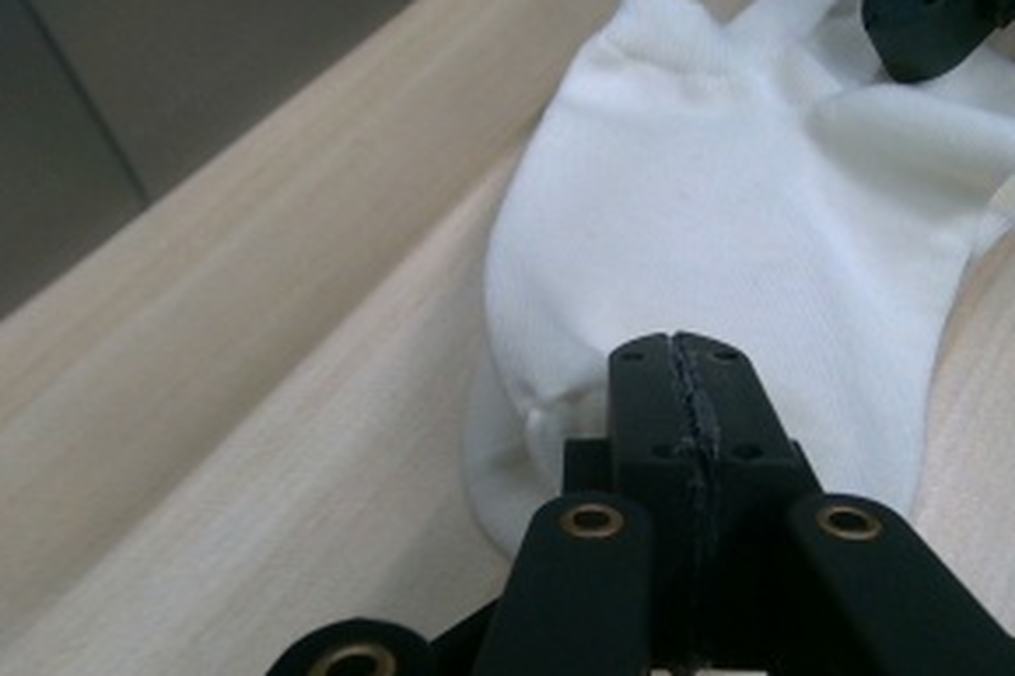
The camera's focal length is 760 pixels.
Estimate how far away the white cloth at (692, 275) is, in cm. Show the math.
Actual span ≈ 8.2 cm
Edge pixels: (504, 201), (928, 368)
Span in pixels = √((928 − 504)² + (368 − 201)²) = 456 px
Distance from the camera = focal length × actual span ÷ span in pixels = 760 × 8.2 ÷ 456 = 13.7 cm
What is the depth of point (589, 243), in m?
0.135
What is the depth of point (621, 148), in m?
0.154
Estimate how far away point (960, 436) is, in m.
0.146
